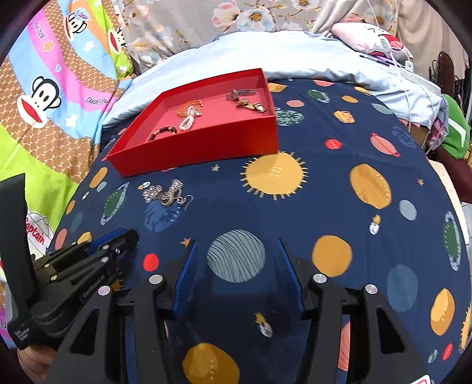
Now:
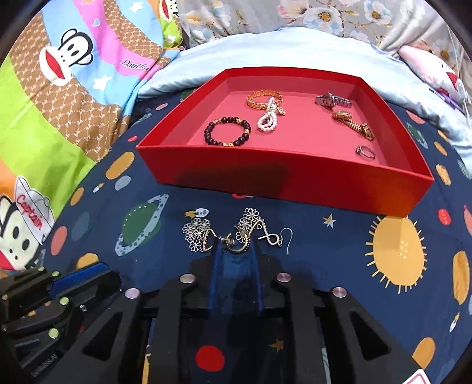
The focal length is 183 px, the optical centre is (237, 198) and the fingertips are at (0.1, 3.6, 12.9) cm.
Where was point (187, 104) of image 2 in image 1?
[136, 124]
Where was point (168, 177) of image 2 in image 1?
[127, 171]
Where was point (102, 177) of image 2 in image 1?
[87, 188]
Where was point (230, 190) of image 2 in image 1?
[161, 168]
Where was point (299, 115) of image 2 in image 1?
[213, 112]
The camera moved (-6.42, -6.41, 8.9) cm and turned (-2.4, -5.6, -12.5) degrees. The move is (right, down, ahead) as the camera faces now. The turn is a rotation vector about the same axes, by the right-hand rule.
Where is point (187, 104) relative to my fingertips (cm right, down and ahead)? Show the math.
Match in image 1: (136, 124)
Lens distortion: too large to triangulate
Estimated depth ≈ 19.7 cm
Right of the camera ≈ -6.0 cm
Down from the camera ≈ -11.5 cm
From the fingertips = (right, down, depth) − fingertips = (-6.0, -11.5, 19.7) − (0.1, 3.6, 12.9) = (-6.1, -15.1, 6.8) cm
Between the fingers? no
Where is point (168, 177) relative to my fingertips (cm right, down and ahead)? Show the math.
Match in image 1: (127, 171)
Lens distortion: too large to triangulate
Estimated depth ≈ 16.3 cm
Right of the camera ≈ -6.4 cm
Down from the camera ≈ -2.0 cm
From the fingertips = (right, down, depth) − fingertips = (-6.4, -2.0, 16.3) − (0.1, 3.6, 12.9) = (-6.5, -5.6, 3.4) cm
Between the fingers? no
